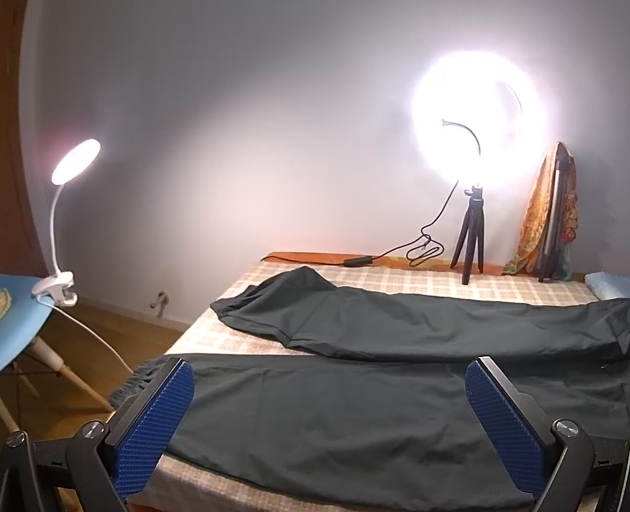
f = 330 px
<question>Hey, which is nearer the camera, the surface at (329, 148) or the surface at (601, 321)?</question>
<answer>The surface at (601, 321)</answer>
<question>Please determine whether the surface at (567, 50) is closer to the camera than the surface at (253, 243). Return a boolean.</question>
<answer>True</answer>
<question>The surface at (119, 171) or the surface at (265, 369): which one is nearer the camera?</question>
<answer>The surface at (265, 369)</answer>
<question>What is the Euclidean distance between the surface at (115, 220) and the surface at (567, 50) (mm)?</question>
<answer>Approx. 1333 millimeters</answer>
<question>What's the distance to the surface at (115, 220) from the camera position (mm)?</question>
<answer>Approx. 945 millimeters</answer>
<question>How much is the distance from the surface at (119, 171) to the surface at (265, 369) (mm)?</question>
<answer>Approx. 820 millimeters</answer>
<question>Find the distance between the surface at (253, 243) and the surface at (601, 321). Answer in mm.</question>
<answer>Approx. 782 millimeters</answer>
